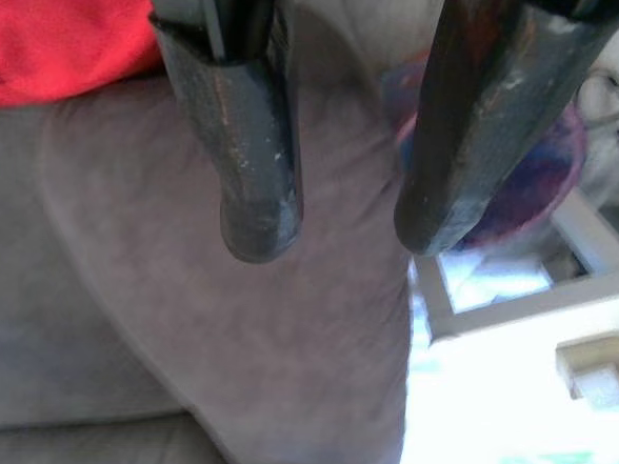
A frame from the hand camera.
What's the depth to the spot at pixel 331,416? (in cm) 36.5cm
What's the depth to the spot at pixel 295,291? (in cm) 25.7cm
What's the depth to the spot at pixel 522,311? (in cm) 63.1cm
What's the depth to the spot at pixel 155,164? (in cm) 23.0cm
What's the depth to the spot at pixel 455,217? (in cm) 8.2cm
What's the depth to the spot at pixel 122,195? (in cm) 24.0cm
